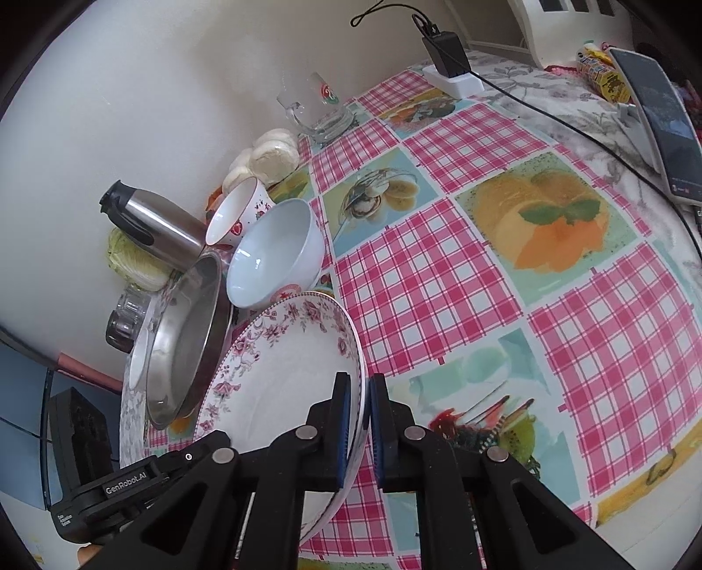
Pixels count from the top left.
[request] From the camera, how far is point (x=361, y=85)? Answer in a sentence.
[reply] Its depth is about 447 mm.
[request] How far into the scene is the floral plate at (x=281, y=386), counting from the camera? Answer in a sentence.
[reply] It's about 188 mm away.
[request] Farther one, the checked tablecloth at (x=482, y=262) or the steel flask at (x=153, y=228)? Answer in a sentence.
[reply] That would be the steel flask.
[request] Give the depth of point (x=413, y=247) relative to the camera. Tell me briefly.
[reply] Looks like 211 mm.
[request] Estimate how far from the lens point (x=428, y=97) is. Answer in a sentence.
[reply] It's roughly 296 mm from the lens.
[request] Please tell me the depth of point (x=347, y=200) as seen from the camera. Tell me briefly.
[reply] 284 mm, roughly.
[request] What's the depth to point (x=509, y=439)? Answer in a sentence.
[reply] Point (x=509, y=439) sits about 122 mm away.
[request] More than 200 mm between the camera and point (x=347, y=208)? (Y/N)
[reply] Y
